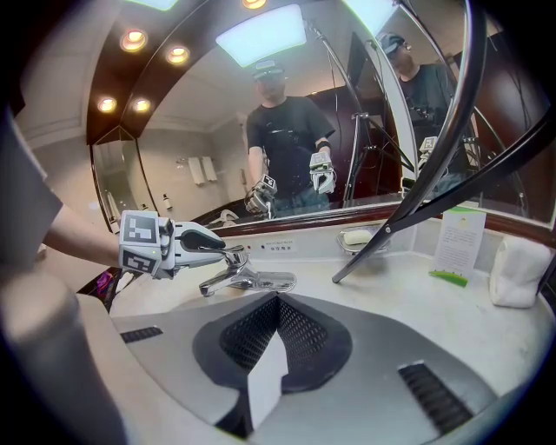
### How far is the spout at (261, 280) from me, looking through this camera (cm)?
33.2 cm

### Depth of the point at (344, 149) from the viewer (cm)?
100.3 cm

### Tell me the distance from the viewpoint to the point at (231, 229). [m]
0.414 m

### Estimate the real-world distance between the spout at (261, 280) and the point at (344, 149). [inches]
48.2 in

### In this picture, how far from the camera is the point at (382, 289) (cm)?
20.1 cm

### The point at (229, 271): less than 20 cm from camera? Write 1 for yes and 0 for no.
0

